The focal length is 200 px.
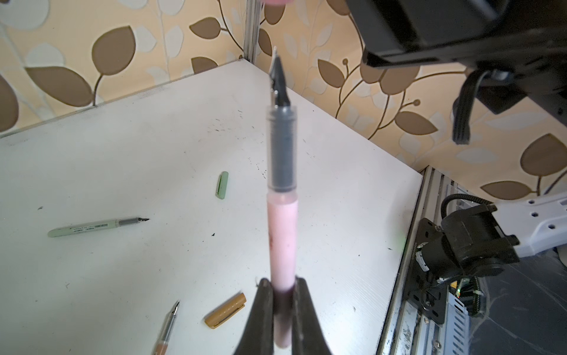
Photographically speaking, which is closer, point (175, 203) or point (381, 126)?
point (175, 203)

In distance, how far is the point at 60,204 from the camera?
31.1cm

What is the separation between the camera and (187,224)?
33.7 cm

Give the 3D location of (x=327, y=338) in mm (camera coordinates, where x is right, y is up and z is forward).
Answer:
(64, -220, 286)

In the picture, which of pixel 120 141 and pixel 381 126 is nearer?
pixel 120 141

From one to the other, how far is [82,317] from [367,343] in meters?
0.384

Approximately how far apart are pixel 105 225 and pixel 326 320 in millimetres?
367

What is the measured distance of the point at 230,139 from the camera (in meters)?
0.476

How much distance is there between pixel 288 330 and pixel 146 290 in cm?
27.6

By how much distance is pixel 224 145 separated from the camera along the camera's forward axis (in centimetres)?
45.9

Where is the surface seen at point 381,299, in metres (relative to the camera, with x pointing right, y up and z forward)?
(0.167, -0.194, 0.335)

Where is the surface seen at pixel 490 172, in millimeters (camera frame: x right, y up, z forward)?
(545, 11, 516)

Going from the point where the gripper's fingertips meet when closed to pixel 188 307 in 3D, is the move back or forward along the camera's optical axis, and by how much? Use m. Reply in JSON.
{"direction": "forward", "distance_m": 0.177}

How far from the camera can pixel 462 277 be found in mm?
367

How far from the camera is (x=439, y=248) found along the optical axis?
345 mm

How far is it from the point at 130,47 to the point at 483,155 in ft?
2.961

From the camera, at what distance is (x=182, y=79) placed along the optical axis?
1.870 ft

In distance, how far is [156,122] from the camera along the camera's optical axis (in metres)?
0.456

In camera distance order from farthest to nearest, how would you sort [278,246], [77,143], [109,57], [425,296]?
[109,57], [77,143], [425,296], [278,246]

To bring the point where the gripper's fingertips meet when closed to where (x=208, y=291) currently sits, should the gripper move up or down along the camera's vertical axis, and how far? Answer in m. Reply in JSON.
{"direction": "down", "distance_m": 0.106}

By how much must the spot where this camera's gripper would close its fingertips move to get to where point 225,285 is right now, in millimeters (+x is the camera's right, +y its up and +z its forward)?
(-87, -102, 202)

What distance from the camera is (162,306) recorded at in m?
0.266

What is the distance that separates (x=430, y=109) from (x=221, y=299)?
636 millimetres

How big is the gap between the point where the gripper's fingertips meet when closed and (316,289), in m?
0.263

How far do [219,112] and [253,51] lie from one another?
368 mm

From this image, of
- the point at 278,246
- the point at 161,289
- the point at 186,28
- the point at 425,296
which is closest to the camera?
the point at 278,246
